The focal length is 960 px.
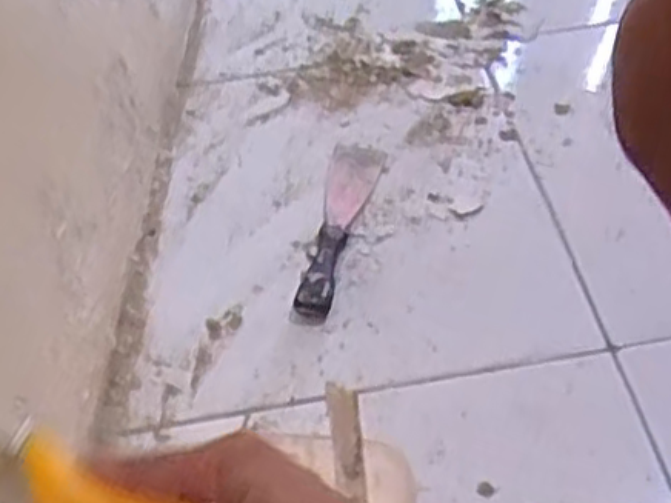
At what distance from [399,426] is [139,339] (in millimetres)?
224

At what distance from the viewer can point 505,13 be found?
3.445 feet

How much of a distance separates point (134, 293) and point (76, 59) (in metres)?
0.212

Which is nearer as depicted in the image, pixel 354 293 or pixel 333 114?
pixel 354 293

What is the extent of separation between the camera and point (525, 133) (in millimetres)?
919

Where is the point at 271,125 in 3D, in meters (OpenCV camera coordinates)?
(-0.064, -0.126, 0.954)

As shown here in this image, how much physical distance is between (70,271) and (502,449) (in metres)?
0.332

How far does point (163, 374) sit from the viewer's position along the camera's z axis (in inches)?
29.75

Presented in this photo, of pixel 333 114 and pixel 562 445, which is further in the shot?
pixel 333 114

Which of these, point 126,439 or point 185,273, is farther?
point 185,273

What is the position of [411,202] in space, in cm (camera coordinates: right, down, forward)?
(6.8, -4.4, 86.0)

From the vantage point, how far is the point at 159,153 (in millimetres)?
912

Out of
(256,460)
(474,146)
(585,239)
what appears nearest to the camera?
(256,460)

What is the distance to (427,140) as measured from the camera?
923mm

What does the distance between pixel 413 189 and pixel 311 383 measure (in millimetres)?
223

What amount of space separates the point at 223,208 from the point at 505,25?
387 millimetres

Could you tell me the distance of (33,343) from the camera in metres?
0.621

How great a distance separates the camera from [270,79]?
1.007 m

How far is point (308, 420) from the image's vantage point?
0.718 meters

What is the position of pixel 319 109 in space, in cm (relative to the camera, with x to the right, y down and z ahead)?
(-1.6, -14.2, 96.2)

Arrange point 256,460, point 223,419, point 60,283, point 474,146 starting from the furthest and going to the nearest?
point 474,146 → point 223,419 → point 60,283 → point 256,460

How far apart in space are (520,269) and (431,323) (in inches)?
3.58

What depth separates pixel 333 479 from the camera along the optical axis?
598mm
